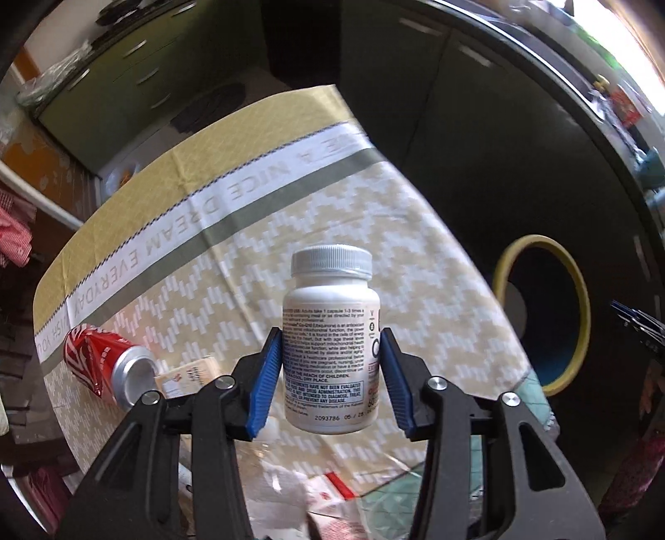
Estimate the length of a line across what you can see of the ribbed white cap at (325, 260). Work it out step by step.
Physical size ≈ 3.6 cm
Edge pixels: (291, 259), (371, 262)
Size in the image = sqrt((371 - 291)^2 + (262 - 259)^2) = 80 px
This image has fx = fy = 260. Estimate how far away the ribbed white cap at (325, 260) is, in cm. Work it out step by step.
Depth = focal length * physical size / size in the image = 260 * 3.6 / 80 = 11.7 cm
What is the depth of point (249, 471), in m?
0.17
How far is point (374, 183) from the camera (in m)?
0.25
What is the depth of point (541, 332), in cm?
33.4
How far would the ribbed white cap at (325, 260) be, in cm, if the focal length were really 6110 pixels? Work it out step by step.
Depth = focal length * physical size / size in the image = 6110 * 3.6 / 80 = 274.9 cm
